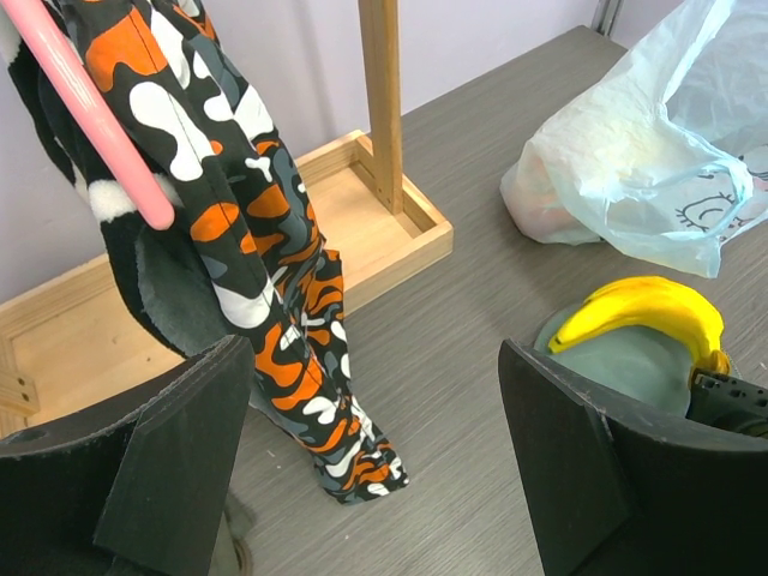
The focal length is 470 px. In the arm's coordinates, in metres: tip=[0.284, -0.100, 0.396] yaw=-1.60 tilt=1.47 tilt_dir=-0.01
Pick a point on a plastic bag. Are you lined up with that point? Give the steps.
Plastic bag: at (649, 165)
Going straight down, the gripper lands at: (416, 522)
Error right in the image ≈ 0.229 m
Error up in the image ≈ 0.263 m
Image right, in the arm's axes = (cos(yaw), sin(yaw)) = (cos(-1.60), sin(-1.60)) = (-0.029, -1.000)
Image up, in the arm's axes = (-sin(yaw), cos(yaw)) = (1.000, -0.029)
Move = error right × image right + error up × image up = 0.229 × (-0.029, -1.000) + 0.263 × (1.000, -0.029) = (0.256, -0.237) m
New position = tip + move = (0.284, -0.100) + (0.256, -0.237) = (0.540, -0.337) m
Length of the move = √(0.256² + (-0.237)²) = 0.349 m
Lined up (within 0.02 m)? 0.349 ≥ 0.02, so no
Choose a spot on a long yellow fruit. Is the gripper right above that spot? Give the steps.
Long yellow fruit: at (657, 303)
Going straight down, the gripper lands at: (416, 522)
Error right in the image ≈ 0.250 m
Error up in the image ≈ 0.180 m
Image right, in the arm's axes = (cos(yaw), sin(yaw)) = (cos(-1.60), sin(-1.60)) = (-0.029, -1.000)
Image up, in the arm's axes = (-sin(yaw), cos(yaw)) = (1.000, -0.029)
Move = error right × image right + error up × image up = 0.250 × (-0.029, -1.000) + 0.180 × (1.000, -0.029) = (0.173, -0.255) m
New position = tip + move = (0.284, -0.100) + (0.173, -0.255) = (0.457, -0.355) m
Length of the move = √(0.173² + (-0.255)²) = 0.308 m
Lined up (within 0.02 m)? 0.308 ≥ 0.02, so no
